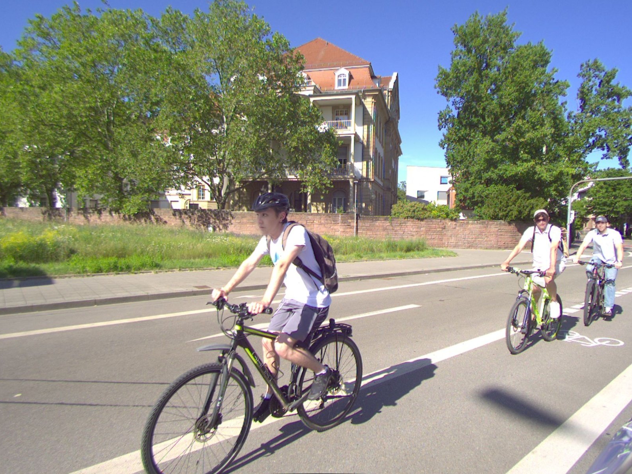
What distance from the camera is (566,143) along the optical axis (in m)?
34.1

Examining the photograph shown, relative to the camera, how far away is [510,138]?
3176cm

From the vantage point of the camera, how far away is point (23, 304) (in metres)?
7.15

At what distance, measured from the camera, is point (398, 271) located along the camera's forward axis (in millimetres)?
13863

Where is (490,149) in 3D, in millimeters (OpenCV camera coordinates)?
(14812, -7095, 32877)

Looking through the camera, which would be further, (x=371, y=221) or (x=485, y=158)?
(x=485, y=158)

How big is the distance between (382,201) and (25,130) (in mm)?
37931

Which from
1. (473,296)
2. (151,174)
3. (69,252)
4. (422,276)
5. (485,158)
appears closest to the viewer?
(473,296)

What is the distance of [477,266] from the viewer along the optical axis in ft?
56.5

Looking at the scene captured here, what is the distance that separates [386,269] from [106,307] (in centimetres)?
937

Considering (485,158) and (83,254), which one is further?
(485,158)

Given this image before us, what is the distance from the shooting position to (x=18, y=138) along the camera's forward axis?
30229 mm

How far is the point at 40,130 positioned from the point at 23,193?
2750cm

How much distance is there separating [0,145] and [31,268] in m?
35.3

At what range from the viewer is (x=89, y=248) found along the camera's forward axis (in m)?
12.0

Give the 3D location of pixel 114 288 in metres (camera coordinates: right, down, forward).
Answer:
(-4.49, 1.11, 8.83)

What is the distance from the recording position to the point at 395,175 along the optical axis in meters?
64.8

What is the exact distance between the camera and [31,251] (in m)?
11.1

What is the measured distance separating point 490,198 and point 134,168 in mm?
27771

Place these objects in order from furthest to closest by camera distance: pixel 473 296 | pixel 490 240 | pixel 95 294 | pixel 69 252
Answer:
pixel 490 240, pixel 69 252, pixel 473 296, pixel 95 294

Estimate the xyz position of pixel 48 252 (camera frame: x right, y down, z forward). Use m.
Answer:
(-7.64, 0.42, 11.32)

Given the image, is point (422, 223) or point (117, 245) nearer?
point (117, 245)

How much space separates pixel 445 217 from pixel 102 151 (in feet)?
94.6
